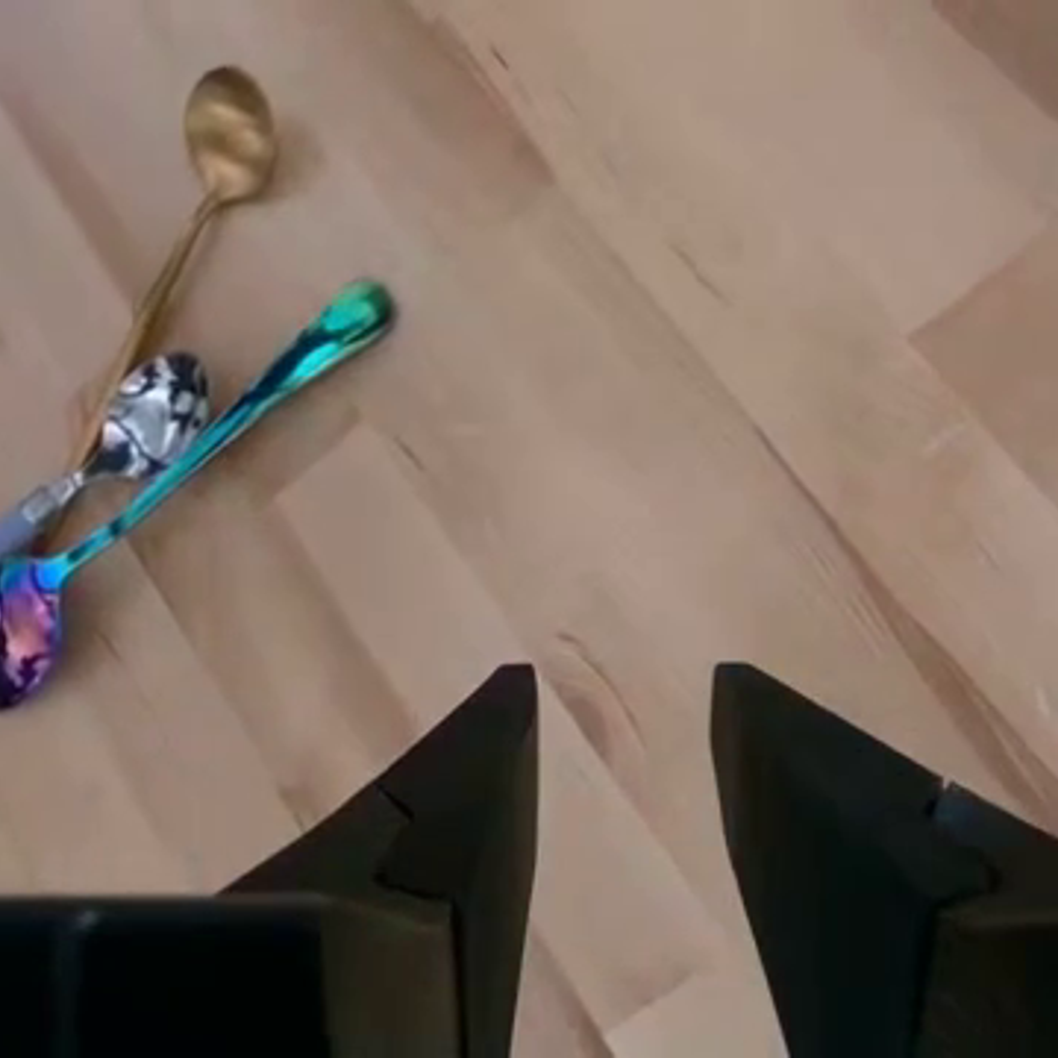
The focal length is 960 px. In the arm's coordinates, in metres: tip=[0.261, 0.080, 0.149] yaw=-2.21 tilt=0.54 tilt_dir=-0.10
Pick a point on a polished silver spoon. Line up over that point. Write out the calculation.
Polished silver spoon: pixel (160, 407)
Spot straight below the gripper: (758, 658)
Offset right in the image ≈ -0.183 m
Offset up in the image ≈ 0.077 m
Image right, in the arm's axes = (cos(yaw), sin(yaw)) = (cos(-2.21), sin(-2.21)) = (-0.597, -0.803)
Image up, in the arm's axes = (-sin(yaw), cos(yaw)) = (0.803, -0.597)
Move = offset right * image right + offset up * image up = -0.183 * (-0.597, -0.803) + 0.077 * (0.803, -0.597) = (0.171, 0.101) m
Goal = tip + move = (0.261, 0.080) + (0.171, 0.101) = (0.432, 0.181) m
Length of the move = sqrt(0.171^2 + 0.101^2) = 0.199 m
Lined up before the move (within 0.02 m)? 0.199 >= 0.02, so no
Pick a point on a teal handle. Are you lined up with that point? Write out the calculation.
Teal handle: pixel (351, 324)
Spot straight below the gripper: (758, 658)
Offset right in the image ≈ -0.120 m
Offset up in the image ≈ 0.101 m
Image right, in the arm's axes = (cos(yaw), sin(yaw)) = (cos(-2.21), sin(-2.21)) = (-0.597, -0.803)
Image up, in the arm's axes = (-sin(yaw), cos(yaw)) = (0.803, -0.597)
Move = offset right * image right + offset up * image up = -0.120 * (-0.597, -0.803) + 0.101 * (0.803, -0.597) = (0.153, 0.036) m
Goal = tip + move = (0.261, 0.080) + (0.153, 0.036) = (0.414, 0.116) m
Length of the move = sqrt(0.153^2 + 0.036^2) = 0.157 m
Lined up (within 0.02 m)? 0.157 >= 0.02, so no
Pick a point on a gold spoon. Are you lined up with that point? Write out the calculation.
Gold spoon: pixel (224, 113)
Spot straight below the gripper: (758, 658)
Offset right in the image ≈ -0.161 m
Offset up in the image ≈ 0.170 m
Image right, in the arm's axes = (cos(yaw), sin(yaw)) = (cos(-2.21), sin(-2.21)) = (-0.597, -0.803)
Image up, in the arm's axes = (-sin(yaw), cos(yaw)) = (0.803, -0.597)
Move = offset right * image right + offset up * image up = -0.161 * (-0.597, -0.803) + 0.170 * (0.803, -0.597) = (0.233, 0.028) m
Goal = tip + move = (0.261, 0.080) + (0.233, 0.028) = (0.494, 0.108) m
Length of the move = sqrt(0.233^2 + 0.028^2) = 0.235 m
Lined up (within 0.02 m)? 0.235 >= 0.02, so no
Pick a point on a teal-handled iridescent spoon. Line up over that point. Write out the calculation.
Teal-handled iridescent spoon: pixel (10, 630)
Spot straight below the gripper: (758, 658)
Offset right in the image ≈ -0.236 m
Offset up in the image ≈ 0.006 m
Image right, in the arm's axes = (cos(yaw), sin(yaw)) = (cos(-2.21), sin(-2.21)) = (-0.597, -0.803)
Image up, in the arm's axes = (-sin(yaw), cos(yaw)) = (0.803, -0.597)
Move = offset right * image right + offset up * image up = -0.236 * (-0.597, -0.803) + 0.006 * (0.803, -0.597) = (0.146, 0.186) m
Goal = tip + move = (0.261, 0.080) + (0.146, 0.186) = (0.407, 0.266) m
Length of the move = sqrt(0.146^2 + 0.186^2) = 0.236 m
Lined up before the move (within 0.02 m)? 0.236 >= 0.02, so no
